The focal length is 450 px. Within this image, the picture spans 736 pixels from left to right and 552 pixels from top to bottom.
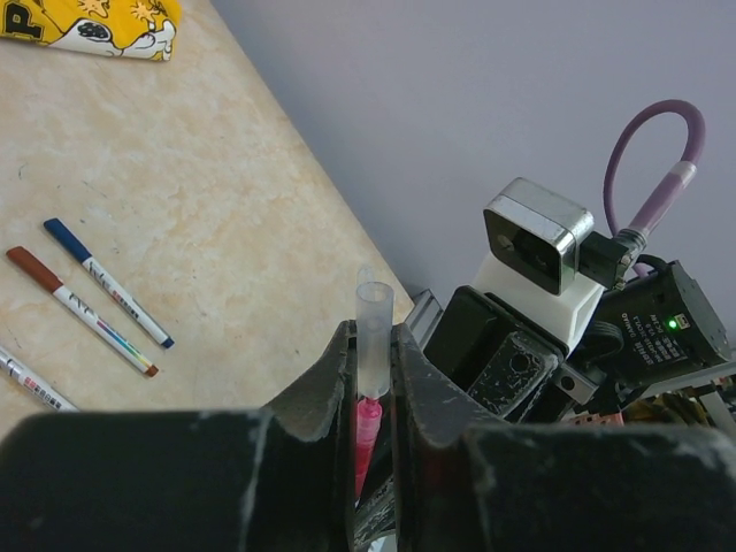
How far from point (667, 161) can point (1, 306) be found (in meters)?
0.741

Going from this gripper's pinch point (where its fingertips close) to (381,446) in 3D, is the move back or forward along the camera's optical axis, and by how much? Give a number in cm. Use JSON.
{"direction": "forward", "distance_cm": 5.1}

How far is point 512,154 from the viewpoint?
66.8cm

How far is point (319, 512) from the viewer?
0.060 m

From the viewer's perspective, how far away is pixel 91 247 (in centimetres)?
38.7

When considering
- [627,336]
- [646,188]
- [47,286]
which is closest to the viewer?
[627,336]

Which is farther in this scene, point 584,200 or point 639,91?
point 584,200

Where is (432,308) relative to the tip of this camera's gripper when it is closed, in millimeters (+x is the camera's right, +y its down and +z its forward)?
(104, 38, 653)

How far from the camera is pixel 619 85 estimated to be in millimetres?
583

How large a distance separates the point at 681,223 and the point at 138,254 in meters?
0.683

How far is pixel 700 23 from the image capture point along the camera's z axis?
53.0cm

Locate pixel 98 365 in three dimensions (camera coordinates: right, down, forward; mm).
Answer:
(-217, 70, 350)

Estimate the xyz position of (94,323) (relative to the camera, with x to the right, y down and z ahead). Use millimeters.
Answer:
(-222, 38, 354)

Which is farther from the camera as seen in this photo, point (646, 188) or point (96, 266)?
point (646, 188)

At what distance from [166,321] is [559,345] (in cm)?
34.4

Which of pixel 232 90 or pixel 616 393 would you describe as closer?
pixel 616 393

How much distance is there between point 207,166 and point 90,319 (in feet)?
0.822

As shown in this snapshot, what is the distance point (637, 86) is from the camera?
576 millimetres

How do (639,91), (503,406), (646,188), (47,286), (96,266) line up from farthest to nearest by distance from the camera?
(646,188)
(639,91)
(96,266)
(47,286)
(503,406)

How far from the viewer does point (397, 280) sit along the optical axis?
2.514ft

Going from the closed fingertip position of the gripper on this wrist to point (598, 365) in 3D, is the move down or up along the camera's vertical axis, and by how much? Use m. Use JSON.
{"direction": "down", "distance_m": 0.031}

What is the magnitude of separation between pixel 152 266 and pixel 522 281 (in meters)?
0.350

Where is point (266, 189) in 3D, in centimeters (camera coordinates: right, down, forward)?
(-14.5, -11.7, 60.2)

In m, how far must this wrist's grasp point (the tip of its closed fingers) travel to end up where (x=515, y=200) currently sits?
0.091

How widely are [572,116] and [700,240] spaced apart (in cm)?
25.0

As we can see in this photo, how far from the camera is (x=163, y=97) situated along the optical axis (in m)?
0.532

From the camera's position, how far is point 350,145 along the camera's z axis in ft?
2.477
